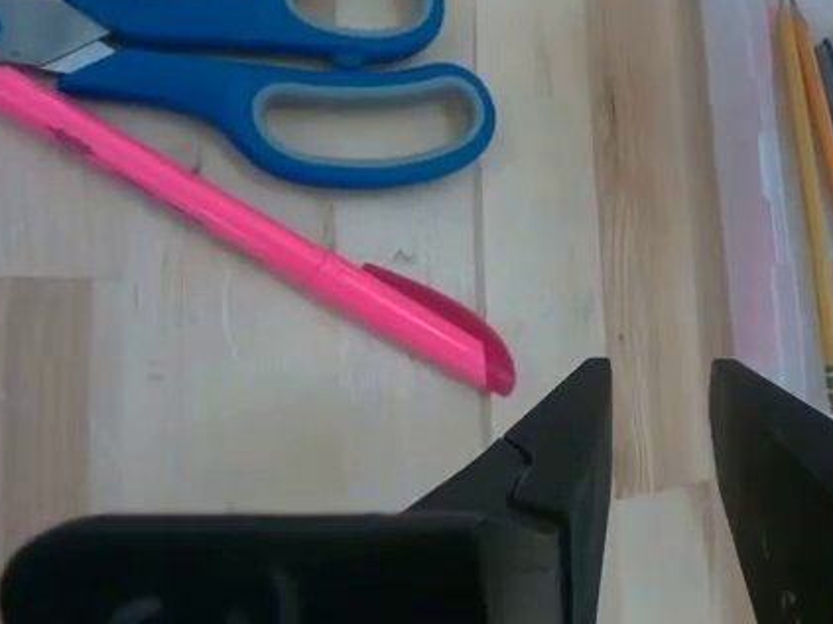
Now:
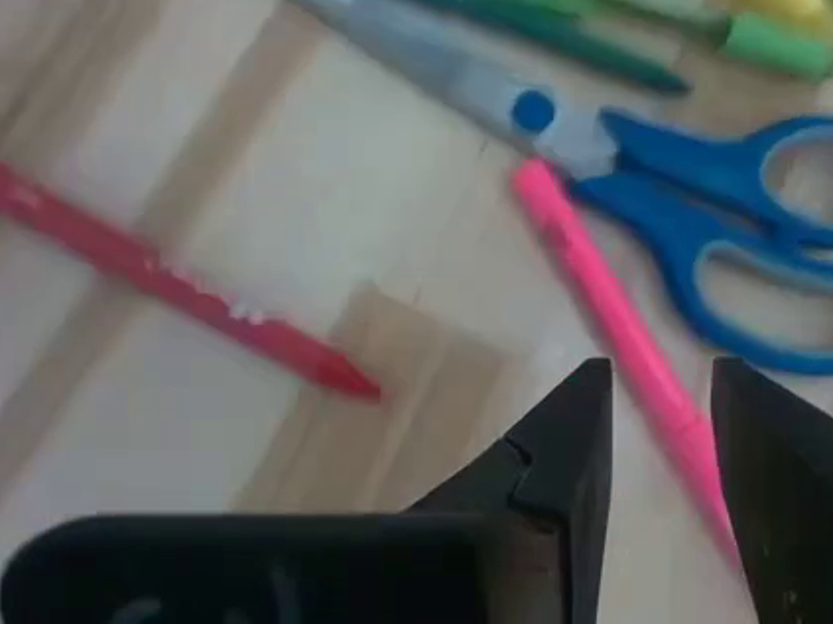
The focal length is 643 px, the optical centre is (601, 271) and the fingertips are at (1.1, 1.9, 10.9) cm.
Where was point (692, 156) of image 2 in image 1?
[205, 9]
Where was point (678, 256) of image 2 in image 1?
[233, 117]
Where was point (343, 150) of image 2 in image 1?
out of view
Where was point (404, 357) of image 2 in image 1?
out of view
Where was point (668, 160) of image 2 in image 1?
[175, 22]
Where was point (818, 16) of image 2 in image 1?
out of view
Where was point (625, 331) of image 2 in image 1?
[208, 208]
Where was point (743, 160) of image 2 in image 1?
out of view
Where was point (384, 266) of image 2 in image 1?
out of view
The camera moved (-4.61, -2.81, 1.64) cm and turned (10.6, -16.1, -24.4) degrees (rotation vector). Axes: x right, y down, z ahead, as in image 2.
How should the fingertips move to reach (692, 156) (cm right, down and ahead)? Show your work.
In image 1: (205, 9)
Lens distortion: small
Corrected for the turn = (205, 9) rotated by (-10.6, 16.1, 24.4) degrees = (528, 73)
Shift in x = 528 − 692 = -164 px
Pixels from centre = 528 − 601 = -73 px
Depth = (focal length × move right − pixels from centre × move ahead) / shift = (643 × (-4.61) − (-73) × 1.64) / (-164) = (-2964.23 − (-119.72)) / (-164) = -2844.51 / (-164) = 17.3 cm
Right of the camera = (x − centre x) × depth / focal length = (692 − 601) × 17.3 / 643 = 2.4 cm
Down from the camera = (y − centre y) × depth / focal length = (156 − 271) × 17.3 / 643 = -3.1 cm
From the fingertips = (right, down, depth) − fingertips = (2.4, -3.1, 17.3) − (1.1, 1.9, 10.9) = (1.3, -5.0, 6.4) cm
Would closing now pinch that exact spot? no
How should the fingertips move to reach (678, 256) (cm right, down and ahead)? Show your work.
In image 1: (233, 117)
Lens distortion: small
Corrected for the turn = (233, 117) rotated by (-10.6, 16.1, 24.4) degrees = (507, 160)
Shift in x = 507 − 678 = -171 px
Pixels from centre = 507 − 601 = -94 px
Depth = (focal length × move right − pixels from centre × move ahead) / shift = (643 × (-4.61) − (-94) × 1.64) / (-171) = (-2964.23 − (-154.16)) / (-171) = -2810.07 / (-171) = 16.4 cm
Right of the camera = (x − centre x) × depth / focal length = (678 − 601) × 16.4 / 643 = 2.0 cm
Down from the camera = (y − centre y) × depth / focal length = (256 − 271) × 16.4 / 643 = -0.4 cm
From the fingertips = (right, down, depth) − fingertips = (2.0, -0.4, 16.4) − (1.1, 1.9, 10.9) = (0.9, -2.3, 5.5) cm
Would closing now pinch that exact spot? no
